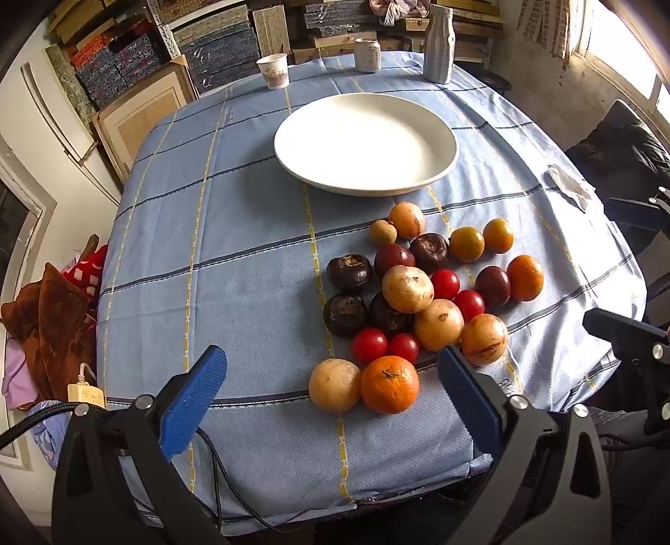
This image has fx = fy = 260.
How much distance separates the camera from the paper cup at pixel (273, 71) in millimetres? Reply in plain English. It's 441 mm away.
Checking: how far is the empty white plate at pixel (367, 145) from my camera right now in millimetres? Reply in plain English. Its depth is about 338 mm.
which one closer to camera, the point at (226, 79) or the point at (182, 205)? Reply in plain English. The nearer one is the point at (182, 205).
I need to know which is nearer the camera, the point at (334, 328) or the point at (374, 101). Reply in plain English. Pretty sure it's the point at (334, 328).
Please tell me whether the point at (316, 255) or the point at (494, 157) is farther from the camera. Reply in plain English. The point at (494, 157) is farther.
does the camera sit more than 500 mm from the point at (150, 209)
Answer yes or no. no
